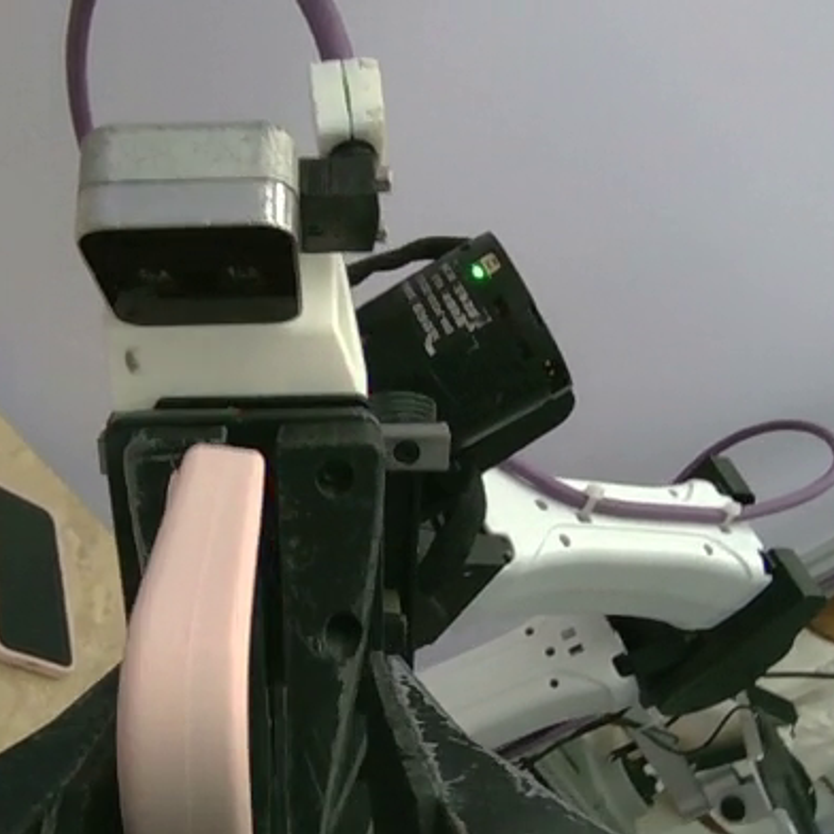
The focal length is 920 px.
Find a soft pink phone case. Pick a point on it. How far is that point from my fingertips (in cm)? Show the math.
Where the fingertips would meet: pixel (268, 669), depth ≈ 14.8 cm
Soft pink phone case: pixel (181, 696), depth ≈ 9.3 cm
Forward = object depth − fingertip depth = 9.3 − 14.8 = -5.5 cm
Right of the fingertips ≈ -0.6 cm
Down from the fingertips ≈ -0.6 cm
Total distance = √(forward² + right² + down²) = √((-5.5)² + (-0.6)² + (-0.6)²) = 5.6 cm
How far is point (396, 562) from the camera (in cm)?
22.7
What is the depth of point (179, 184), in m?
0.165
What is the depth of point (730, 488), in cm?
46.7
